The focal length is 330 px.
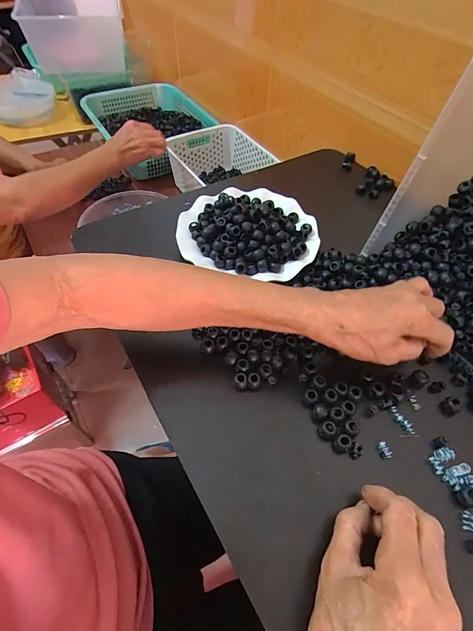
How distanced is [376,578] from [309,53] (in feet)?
2.53

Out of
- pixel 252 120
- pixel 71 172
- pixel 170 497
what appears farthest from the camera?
pixel 252 120

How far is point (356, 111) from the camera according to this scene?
67.0 centimetres

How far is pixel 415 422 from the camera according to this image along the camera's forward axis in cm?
31.8

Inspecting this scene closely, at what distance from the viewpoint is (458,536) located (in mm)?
266

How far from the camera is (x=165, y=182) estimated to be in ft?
3.09

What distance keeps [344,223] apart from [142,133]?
0.45 metres

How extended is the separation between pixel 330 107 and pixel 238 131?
0.841 feet

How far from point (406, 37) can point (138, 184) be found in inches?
26.81

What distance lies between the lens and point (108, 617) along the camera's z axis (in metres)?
0.29

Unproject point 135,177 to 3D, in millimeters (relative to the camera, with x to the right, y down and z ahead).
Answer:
(-287, -392, 947)

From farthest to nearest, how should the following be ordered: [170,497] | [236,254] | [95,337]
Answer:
[95,337] > [170,497] > [236,254]

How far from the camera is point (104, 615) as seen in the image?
0.932 feet

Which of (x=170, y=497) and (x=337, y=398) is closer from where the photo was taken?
(x=337, y=398)

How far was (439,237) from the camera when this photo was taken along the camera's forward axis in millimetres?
375

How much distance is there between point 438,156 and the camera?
32.8cm

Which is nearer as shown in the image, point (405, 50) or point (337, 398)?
point (337, 398)

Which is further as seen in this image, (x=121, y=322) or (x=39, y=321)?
(x=121, y=322)

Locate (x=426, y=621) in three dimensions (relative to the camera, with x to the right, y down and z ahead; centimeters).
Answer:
(10.3, 16.7, 18.2)

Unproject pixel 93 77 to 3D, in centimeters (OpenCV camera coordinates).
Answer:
(-52.3, -86.9, 121.6)

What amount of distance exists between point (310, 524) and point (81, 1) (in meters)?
1.71

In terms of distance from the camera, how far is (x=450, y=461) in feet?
0.95

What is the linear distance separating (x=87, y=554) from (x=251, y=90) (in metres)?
0.94
